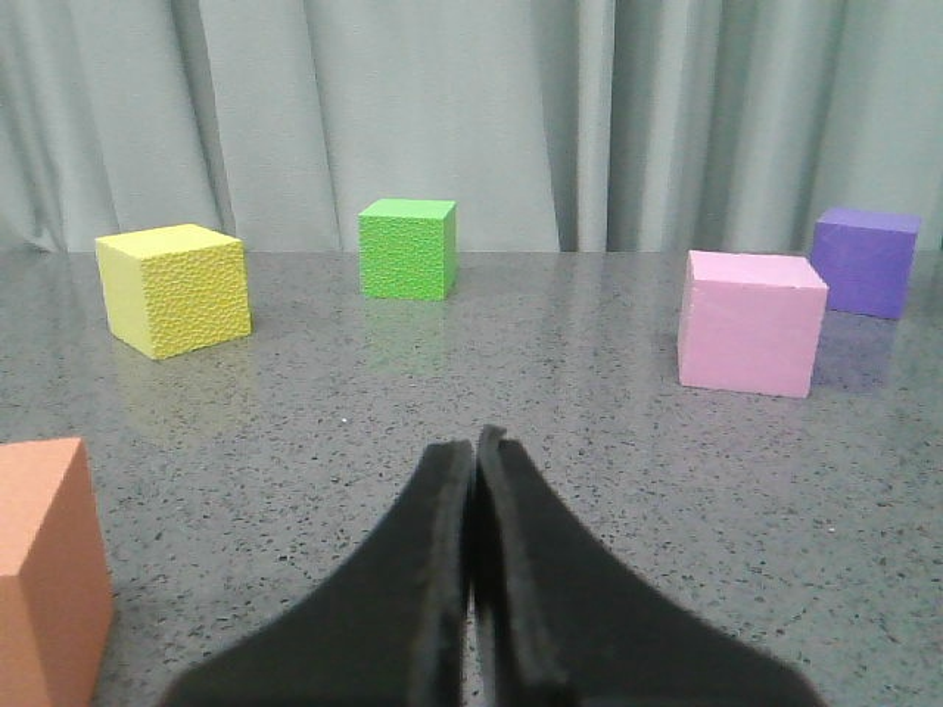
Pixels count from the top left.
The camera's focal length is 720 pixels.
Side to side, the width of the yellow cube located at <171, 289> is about eight centimetres.
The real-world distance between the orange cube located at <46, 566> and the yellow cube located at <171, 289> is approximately twenty-six centimetres.
